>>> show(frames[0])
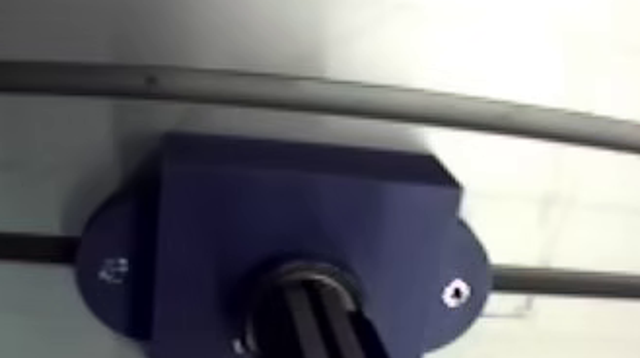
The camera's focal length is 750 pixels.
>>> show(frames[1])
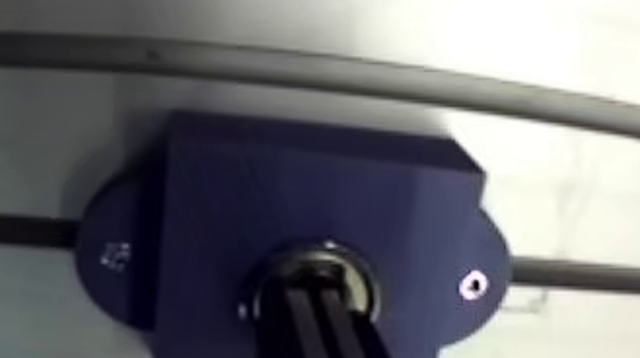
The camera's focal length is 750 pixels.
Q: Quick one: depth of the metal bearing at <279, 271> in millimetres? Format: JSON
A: {"result_mm": 172}
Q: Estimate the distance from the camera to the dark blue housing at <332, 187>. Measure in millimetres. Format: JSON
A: {"result_mm": 171}
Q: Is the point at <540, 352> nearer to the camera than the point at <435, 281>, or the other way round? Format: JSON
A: {"result": "point at <435, 281>"}
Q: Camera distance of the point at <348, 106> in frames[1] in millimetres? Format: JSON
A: {"result_mm": 190}
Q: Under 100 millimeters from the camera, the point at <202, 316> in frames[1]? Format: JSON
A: {"result": false}
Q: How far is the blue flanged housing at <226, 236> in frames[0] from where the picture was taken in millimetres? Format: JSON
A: {"result_mm": 180}
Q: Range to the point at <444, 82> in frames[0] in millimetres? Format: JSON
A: {"result_mm": 201}
